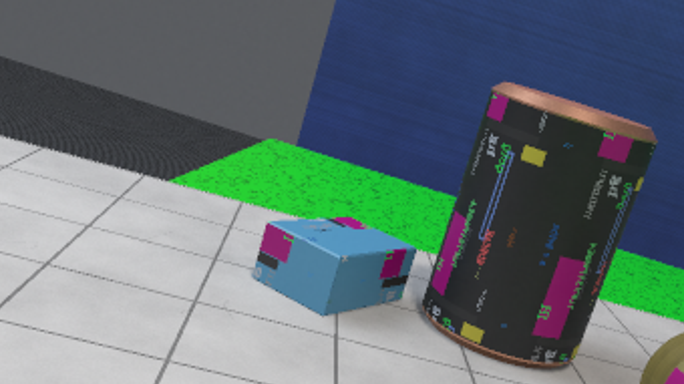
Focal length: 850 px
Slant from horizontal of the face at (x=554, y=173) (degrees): 90°
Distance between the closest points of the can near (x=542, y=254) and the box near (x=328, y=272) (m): 0.01 m
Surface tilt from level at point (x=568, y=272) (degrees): 90°
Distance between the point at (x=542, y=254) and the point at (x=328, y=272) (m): 0.09 m
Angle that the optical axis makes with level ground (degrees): 12°
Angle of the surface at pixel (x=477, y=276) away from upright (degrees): 0°
